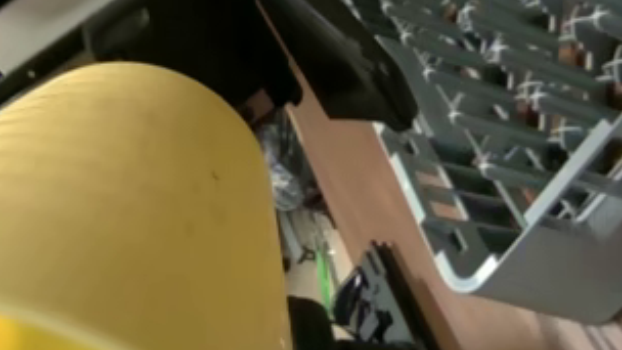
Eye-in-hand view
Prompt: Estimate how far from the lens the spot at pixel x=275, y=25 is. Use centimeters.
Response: It's roughly 20.3 cm from the lens.

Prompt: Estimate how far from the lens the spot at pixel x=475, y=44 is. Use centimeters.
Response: It's roughly 56.6 cm from the lens.

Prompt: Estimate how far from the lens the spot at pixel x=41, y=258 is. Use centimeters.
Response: It's roughly 6.4 cm from the lens.

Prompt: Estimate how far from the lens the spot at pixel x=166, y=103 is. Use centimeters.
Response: It's roughly 11.4 cm from the lens.

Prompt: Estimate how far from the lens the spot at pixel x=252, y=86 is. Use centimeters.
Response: It's roughly 22.5 cm from the lens.

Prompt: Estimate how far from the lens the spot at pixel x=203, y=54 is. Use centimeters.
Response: It's roughly 20.8 cm from the lens.

